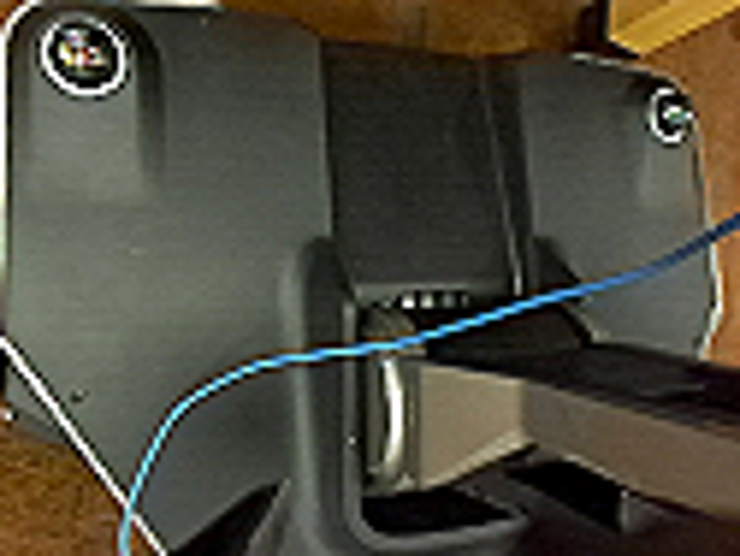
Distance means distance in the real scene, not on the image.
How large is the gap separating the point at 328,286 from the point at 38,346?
196mm

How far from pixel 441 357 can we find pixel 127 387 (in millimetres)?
214

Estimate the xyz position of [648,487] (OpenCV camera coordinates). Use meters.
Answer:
(0.101, 0.076, 0.195)

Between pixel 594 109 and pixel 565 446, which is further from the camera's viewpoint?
pixel 594 109

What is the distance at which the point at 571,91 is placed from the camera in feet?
1.74

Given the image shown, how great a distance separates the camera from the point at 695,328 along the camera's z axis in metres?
0.56

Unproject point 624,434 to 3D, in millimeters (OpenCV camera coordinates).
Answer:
(99, 61, 209)

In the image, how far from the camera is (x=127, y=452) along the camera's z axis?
359 mm

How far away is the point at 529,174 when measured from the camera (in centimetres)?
50.4

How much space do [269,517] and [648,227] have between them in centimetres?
53.8

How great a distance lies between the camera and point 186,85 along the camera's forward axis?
1.333ft

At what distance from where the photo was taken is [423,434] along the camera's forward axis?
32.0cm

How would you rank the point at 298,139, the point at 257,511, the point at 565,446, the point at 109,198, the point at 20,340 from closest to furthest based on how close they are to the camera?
1. the point at 257,511
2. the point at 565,446
3. the point at 20,340
4. the point at 109,198
5. the point at 298,139

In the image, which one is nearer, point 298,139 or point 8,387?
point 8,387

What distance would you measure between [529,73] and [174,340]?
1.323ft

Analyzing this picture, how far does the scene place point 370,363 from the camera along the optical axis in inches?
14.27

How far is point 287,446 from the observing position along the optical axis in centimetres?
38.7

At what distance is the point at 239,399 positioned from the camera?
381 mm

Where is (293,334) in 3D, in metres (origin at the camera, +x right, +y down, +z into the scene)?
(-0.057, 0.042, 0.398)

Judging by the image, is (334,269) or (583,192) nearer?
(334,269)

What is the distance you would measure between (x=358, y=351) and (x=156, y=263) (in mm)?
161

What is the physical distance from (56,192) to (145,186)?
0.06 m

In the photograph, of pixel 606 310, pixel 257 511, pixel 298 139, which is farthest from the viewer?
pixel 606 310
